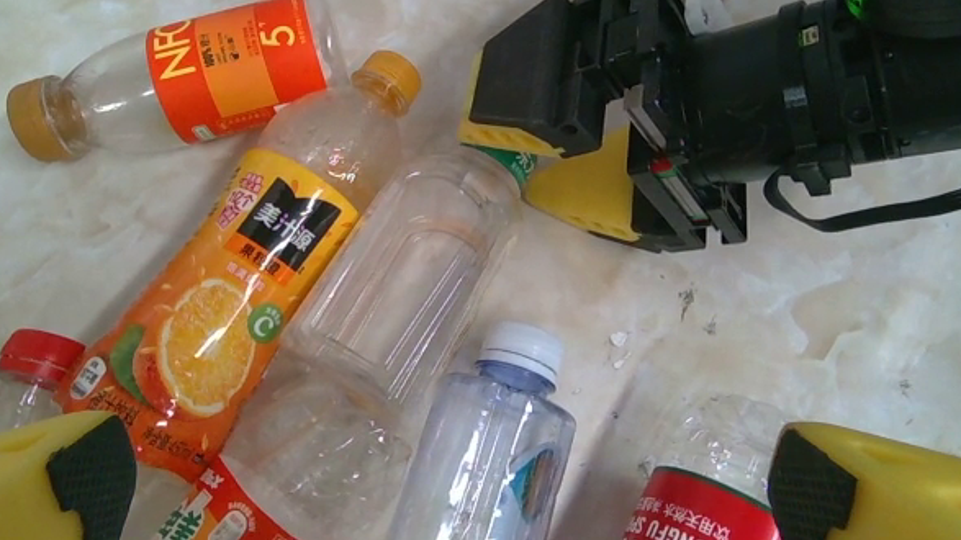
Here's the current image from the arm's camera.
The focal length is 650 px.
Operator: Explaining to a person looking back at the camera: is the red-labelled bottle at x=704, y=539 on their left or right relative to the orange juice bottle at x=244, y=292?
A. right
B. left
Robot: B
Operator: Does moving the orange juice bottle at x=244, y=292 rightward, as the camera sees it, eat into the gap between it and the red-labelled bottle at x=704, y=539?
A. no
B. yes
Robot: B
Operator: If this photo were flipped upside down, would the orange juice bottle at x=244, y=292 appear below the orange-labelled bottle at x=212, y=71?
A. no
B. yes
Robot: A
